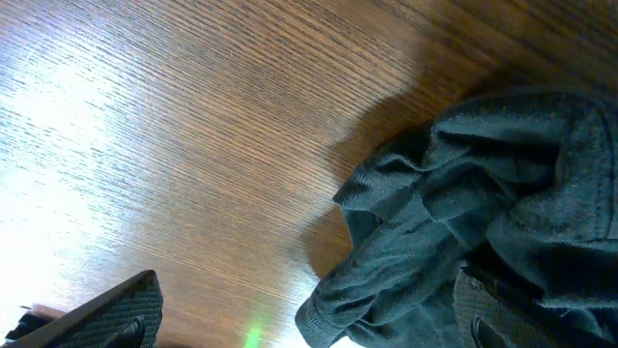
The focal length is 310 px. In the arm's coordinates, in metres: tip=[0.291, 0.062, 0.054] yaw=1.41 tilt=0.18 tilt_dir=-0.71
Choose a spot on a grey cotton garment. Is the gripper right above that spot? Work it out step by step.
Grey cotton garment: at (498, 178)
Spot straight below the gripper: (321, 168)
Gap right in the image ≈ 0.065 m
Gap up in the image ≈ 0.018 m (measured in the arm's xy plane; from this camera angle, the point appears below the landing spot)
Image right, in the arm's axes = (cos(yaw), sin(yaw)) = (cos(1.41), sin(1.41)) = (0.160, 0.987)
Image up, in the arm's axes = (-sin(yaw), cos(yaw)) = (-0.987, 0.160)
Move = gap right × image right + gap up × image up = 0.065 × (0.160, 0.987) + 0.018 × (-0.987, 0.160) = (-0.007, 0.067) m
Target = tip + move = (0.291, 0.062) + (-0.007, 0.067) = (0.284, 0.129) m
Length of the move = √((-0.007)² + 0.067²) = 0.067 m
Lined up (within 0.02 m)? 0.067 ≥ 0.02, so no
